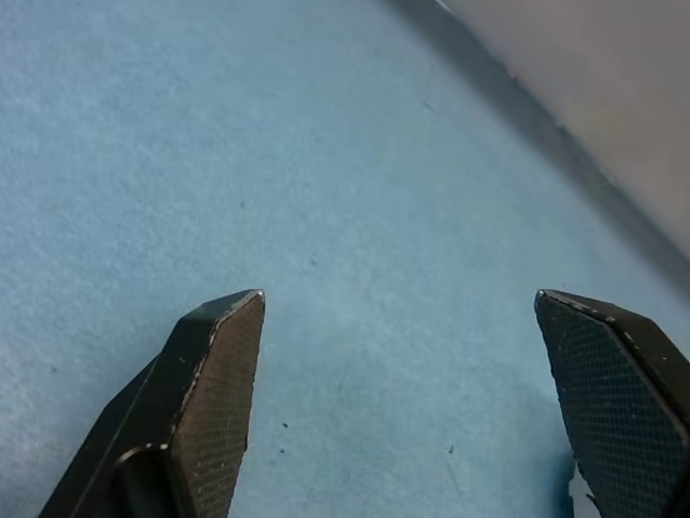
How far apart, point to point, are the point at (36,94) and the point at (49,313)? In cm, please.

6.7

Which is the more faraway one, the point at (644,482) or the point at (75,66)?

point at (75,66)

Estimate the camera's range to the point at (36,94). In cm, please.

14.3

